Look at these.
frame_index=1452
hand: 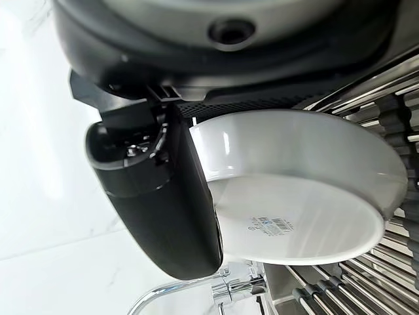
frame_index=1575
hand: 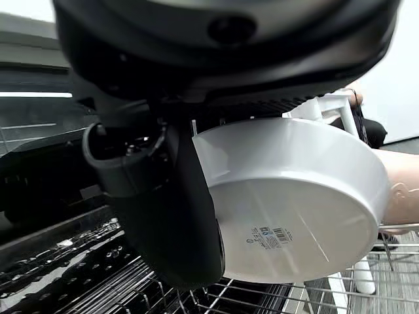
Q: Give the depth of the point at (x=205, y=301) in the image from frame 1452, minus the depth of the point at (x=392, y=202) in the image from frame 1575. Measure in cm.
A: 33.1 centimeters.
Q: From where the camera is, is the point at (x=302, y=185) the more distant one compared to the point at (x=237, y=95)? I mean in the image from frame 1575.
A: Yes.
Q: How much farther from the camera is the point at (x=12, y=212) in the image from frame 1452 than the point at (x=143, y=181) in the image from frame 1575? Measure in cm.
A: 40.9 centimeters.
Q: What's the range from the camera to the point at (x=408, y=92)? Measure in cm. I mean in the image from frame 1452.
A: Roughly 13.5 centimeters.
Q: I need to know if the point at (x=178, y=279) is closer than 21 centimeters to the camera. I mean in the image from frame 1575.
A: Yes.
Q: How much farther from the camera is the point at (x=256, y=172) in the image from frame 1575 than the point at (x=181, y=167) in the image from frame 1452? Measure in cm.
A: 3.9 centimeters.
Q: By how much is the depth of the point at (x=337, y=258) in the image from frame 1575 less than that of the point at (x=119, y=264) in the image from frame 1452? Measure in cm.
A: 36.4 centimeters.
